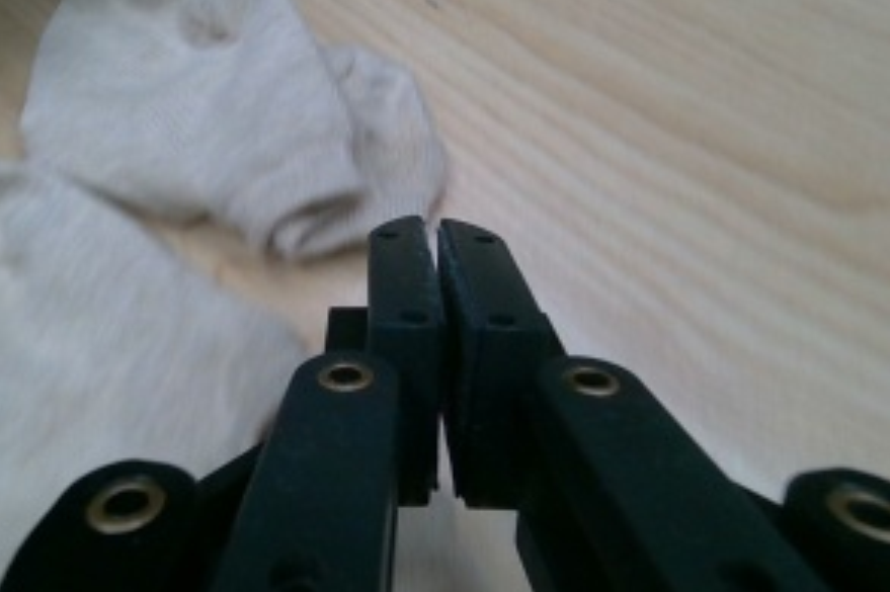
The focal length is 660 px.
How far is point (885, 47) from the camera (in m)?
0.195
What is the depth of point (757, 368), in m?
0.140
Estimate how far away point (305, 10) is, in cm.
21.1
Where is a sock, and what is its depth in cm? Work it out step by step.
Position in the image: (195, 110)
Endpoints: (188, 219), (293, 10)
Size in the image = sqrt((293 - 188)^2 + (219 - 10)^2) = 234 px
Real size: about 6.2 cm
Depth = focal length * real size / size in the image = 660 * 6.2 / 234 = 17.5 cm
